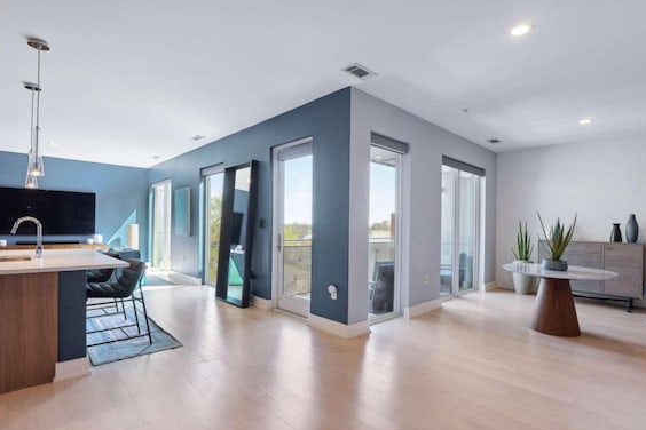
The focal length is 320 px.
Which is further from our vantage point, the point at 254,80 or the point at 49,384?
the point at 254,80

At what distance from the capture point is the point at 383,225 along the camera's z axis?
4107mm

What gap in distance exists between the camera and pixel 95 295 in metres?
3.12

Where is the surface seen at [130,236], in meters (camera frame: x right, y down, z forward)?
(-4.61, 0.52, 8.04)

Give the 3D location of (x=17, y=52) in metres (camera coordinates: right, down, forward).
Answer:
(-2.57, -1.37, 2.92)

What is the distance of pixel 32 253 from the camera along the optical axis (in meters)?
3.40

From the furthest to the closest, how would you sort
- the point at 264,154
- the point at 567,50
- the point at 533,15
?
the point at 264,154 > the point at 567,50 > the point at 533,15

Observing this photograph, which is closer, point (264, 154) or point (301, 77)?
point (301, 77)

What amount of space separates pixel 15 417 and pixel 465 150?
5794 millimetres

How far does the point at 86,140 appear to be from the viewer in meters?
5.95

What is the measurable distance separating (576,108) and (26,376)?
5.84 metres

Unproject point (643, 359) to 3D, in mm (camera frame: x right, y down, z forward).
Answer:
(2865, 1297, 2721)

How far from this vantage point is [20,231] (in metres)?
7.17

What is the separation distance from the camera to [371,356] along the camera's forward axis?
2860 millimetres

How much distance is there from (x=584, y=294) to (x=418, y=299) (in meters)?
2.89

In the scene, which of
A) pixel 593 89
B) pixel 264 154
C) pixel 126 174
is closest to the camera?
pixel 593 89

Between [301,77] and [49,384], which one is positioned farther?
[301,77]

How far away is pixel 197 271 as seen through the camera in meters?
6.14

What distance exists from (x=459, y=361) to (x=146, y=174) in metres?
8.55

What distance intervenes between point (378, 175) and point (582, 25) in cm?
233

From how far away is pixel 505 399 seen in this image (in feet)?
6.87

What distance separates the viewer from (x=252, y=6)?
2219mm

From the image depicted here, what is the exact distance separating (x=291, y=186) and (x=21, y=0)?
2818 millimetres
